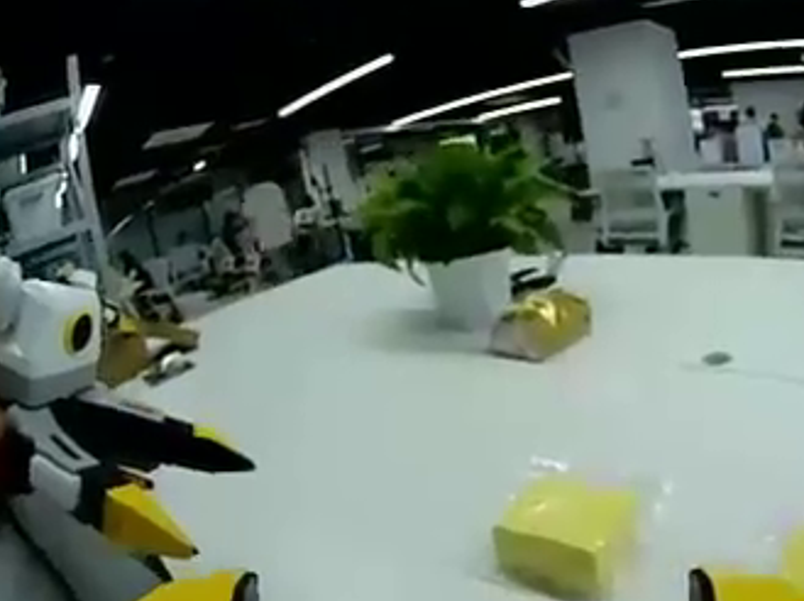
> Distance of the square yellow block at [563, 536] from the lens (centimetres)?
I'd say 32.2 cm.
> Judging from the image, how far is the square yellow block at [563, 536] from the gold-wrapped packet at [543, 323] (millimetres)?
roughly 428 mm
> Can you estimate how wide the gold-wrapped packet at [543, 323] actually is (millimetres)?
Maybe 87 mm.
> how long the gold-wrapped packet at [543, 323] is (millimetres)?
It measures roughly 155 mm.
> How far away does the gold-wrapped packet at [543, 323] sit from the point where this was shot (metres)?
It's 0.716 m away.
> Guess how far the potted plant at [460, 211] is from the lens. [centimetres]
Its depth is about 78.4 cm.
